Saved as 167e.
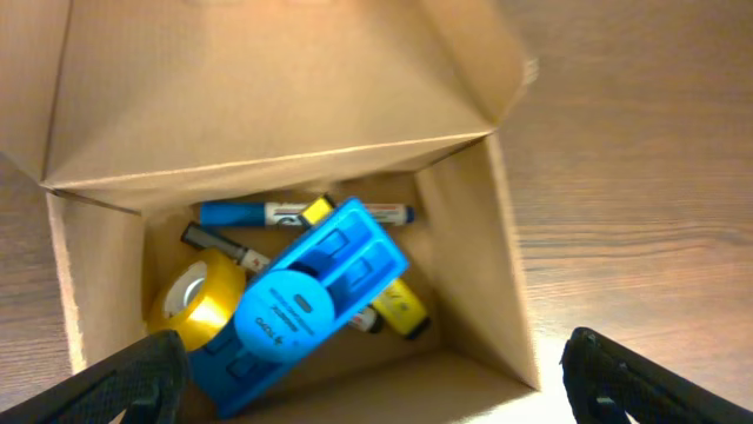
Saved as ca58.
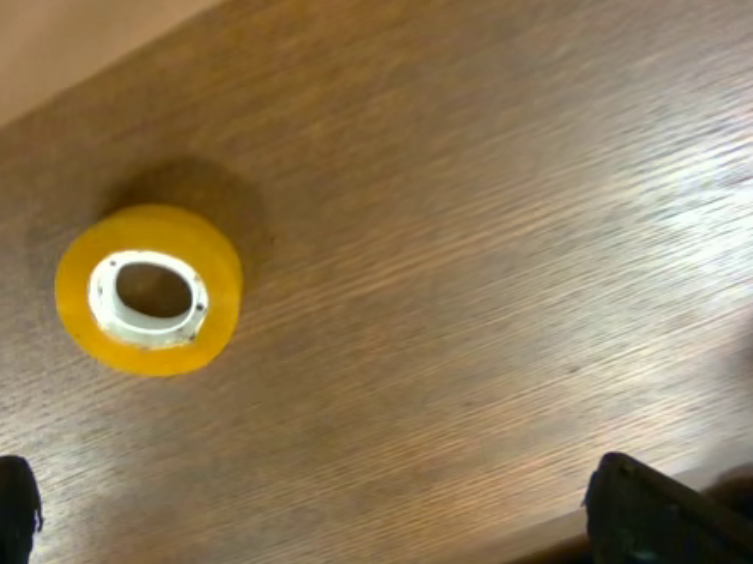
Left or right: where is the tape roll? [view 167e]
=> Left.
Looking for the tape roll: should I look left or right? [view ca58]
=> Left.
